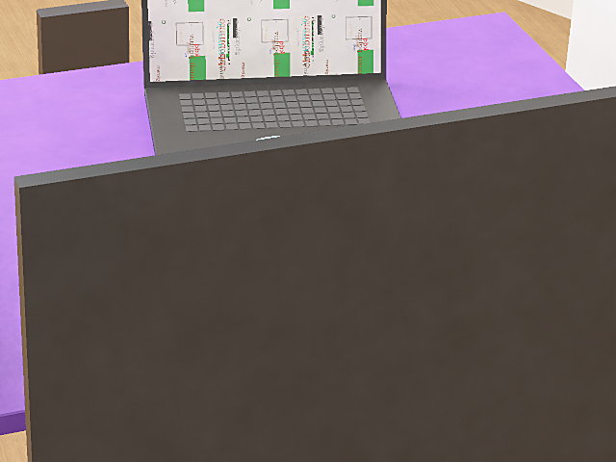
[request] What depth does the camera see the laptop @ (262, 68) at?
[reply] Roughly 2.95 meters
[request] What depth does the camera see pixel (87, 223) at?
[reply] Roughly 1.77 meters
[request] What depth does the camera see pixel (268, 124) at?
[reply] Roughly 2.85 meters
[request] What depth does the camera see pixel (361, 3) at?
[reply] Roughly 2.95 meters
